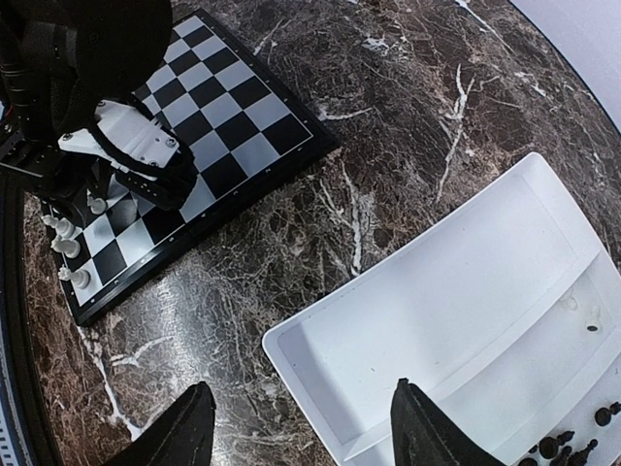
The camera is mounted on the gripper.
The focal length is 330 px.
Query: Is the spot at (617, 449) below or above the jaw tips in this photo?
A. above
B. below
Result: B.
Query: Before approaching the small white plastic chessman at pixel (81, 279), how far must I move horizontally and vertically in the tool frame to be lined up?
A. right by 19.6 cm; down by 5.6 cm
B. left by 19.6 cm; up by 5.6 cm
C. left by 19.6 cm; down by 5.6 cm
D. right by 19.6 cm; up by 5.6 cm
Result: C.
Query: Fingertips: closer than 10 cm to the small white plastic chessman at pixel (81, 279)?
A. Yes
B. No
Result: B.
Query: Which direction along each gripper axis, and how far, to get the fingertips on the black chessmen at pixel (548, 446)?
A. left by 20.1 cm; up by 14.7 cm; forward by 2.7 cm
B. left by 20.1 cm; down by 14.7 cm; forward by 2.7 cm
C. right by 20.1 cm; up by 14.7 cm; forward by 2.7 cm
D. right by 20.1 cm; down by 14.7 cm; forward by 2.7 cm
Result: D.
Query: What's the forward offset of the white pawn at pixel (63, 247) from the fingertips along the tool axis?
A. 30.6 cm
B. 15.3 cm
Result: B.
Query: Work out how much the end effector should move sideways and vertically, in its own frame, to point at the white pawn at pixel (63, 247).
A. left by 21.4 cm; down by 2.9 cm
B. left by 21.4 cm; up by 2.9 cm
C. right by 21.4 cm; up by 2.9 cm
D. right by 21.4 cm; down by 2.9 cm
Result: A.
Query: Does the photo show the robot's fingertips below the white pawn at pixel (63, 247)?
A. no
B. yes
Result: B.
